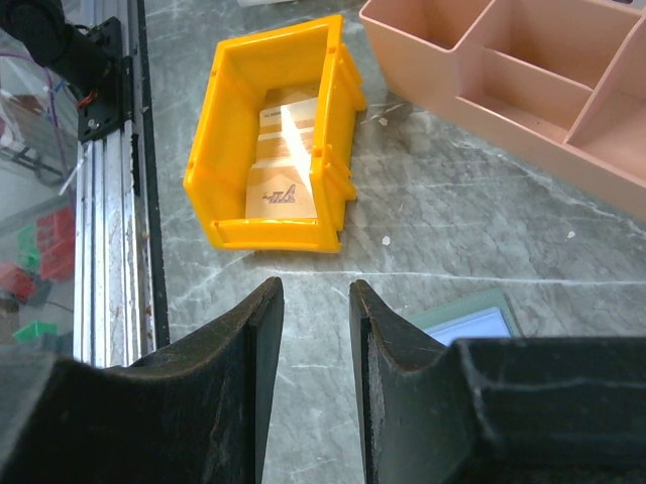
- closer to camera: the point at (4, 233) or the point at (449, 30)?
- the point at (449, 30)
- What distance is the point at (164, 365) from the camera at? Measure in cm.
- 7.3 centimetres
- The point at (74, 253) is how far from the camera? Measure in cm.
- 46.5 centimetres
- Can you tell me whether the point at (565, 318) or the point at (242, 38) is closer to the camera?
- the point at (565, 318)
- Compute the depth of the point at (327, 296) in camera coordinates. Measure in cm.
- 32.6 centimetres
